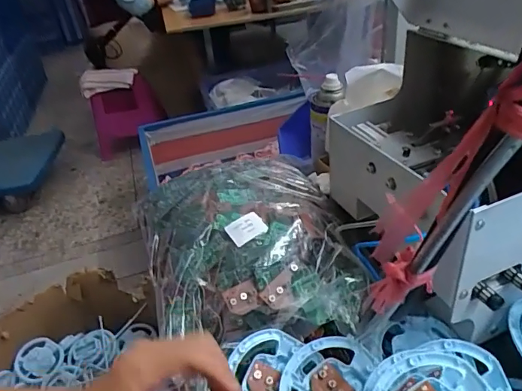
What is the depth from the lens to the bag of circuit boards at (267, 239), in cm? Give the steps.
Edges: (150, 272), (367, 272)
Actual size across the line of sight ≈ 25.2 cm
Size in pixels = 367 − 150 = 217 px
Focal length ≈ 450 px
Depth = focal length × actual size / size in pixels = 450 × 25.2 / 217 = 52.3 cm
